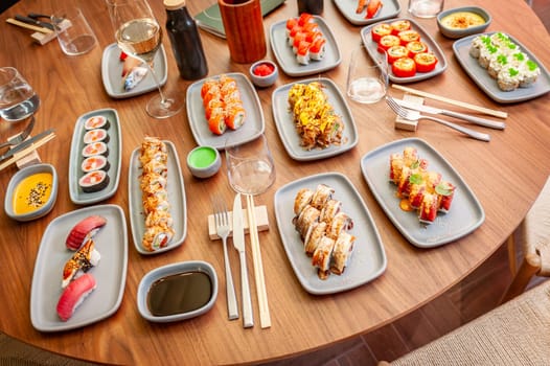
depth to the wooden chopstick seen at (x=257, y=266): 970 mm.
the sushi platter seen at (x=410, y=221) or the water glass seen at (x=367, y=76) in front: The sushi platter.
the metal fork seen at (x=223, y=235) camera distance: 1003 mm.
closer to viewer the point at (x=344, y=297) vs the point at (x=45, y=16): The point at (x=344, y=297).
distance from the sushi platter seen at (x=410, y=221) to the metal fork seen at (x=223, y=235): 274 mm.
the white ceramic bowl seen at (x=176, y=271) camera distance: 980 mm.
